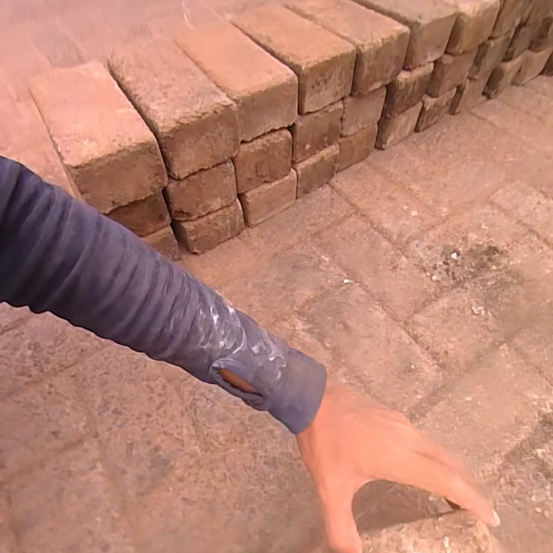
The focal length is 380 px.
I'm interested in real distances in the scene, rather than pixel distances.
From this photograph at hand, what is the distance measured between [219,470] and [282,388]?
230 millimetres

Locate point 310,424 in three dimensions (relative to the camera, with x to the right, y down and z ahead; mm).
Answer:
(27, 115, 296)

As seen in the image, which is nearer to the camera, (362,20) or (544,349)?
(544,349)

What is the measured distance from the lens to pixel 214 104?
465mm

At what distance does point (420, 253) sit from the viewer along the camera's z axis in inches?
25.24

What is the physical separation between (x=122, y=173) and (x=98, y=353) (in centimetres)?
25.7

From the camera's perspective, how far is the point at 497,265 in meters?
0.625

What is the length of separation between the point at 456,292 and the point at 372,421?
375 mm

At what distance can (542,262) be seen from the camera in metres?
0.627

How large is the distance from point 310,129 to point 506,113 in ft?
1.806

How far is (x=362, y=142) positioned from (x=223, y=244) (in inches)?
13.14

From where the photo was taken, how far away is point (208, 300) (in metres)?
0.288

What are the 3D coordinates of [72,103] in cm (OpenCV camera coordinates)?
(-24.7, -20.9, 46.3)

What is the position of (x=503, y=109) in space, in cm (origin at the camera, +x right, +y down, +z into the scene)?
(52.2, -38.5, 88.0)

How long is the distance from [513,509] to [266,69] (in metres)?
0.607

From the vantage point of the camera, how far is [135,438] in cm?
47.3

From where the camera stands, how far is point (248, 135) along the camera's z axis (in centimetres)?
54.3

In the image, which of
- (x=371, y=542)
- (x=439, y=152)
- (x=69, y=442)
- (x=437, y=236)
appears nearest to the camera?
(x=371, y=542)

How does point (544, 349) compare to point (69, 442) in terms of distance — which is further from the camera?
point (544, 349)

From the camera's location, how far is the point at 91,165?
1.365 feet

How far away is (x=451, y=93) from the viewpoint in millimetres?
795

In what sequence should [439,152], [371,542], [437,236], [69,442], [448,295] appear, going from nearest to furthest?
[371,542]
[69,442]
[448,295]
[437,236]
[439,152]

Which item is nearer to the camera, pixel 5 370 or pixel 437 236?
pixel 5 370
